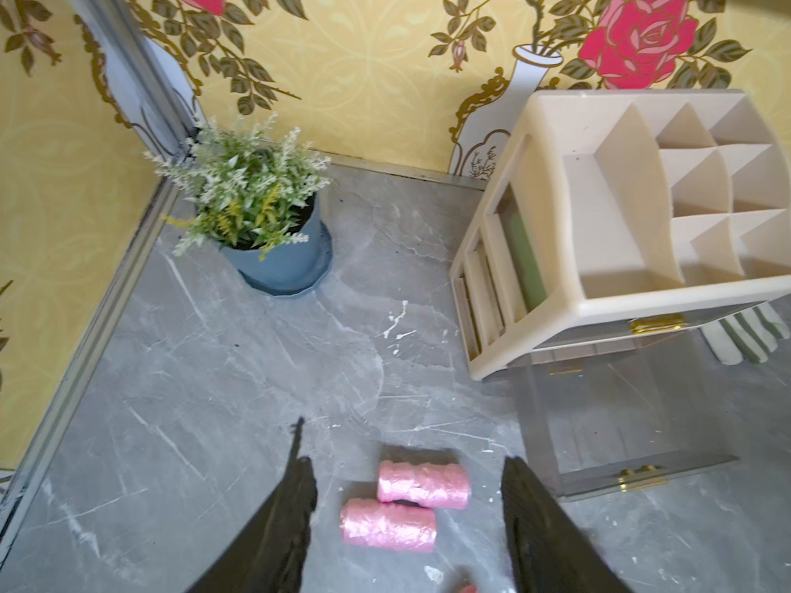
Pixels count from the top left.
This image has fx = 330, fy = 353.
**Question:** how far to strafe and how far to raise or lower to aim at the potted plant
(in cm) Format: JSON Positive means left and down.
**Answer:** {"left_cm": 14.6, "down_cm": -2.9}

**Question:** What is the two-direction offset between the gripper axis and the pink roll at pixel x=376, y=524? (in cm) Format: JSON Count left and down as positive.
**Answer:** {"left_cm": 2.8, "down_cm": 27.2}

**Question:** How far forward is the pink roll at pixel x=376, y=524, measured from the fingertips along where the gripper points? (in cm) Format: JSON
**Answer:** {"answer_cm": 14.1}

